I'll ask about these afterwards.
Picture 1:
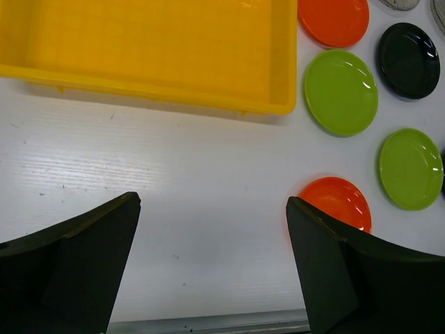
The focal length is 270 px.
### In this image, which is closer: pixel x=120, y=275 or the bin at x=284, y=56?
pixel x=120, y=275

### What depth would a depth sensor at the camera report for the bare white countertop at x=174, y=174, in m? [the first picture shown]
approximately 0.388 metres

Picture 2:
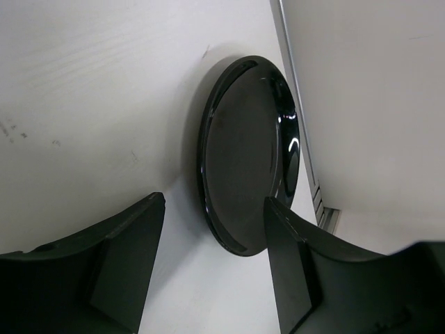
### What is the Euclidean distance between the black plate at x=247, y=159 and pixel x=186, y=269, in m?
approximately 0.094 metres

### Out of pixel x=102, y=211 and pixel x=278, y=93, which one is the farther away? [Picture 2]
pixel x=278, y=93

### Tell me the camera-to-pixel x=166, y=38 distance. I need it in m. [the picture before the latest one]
approximately 0.400 metres

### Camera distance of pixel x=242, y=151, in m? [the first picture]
approximately 0.420 metres

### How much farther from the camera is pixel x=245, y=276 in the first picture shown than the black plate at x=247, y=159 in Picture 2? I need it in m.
0.189 metres

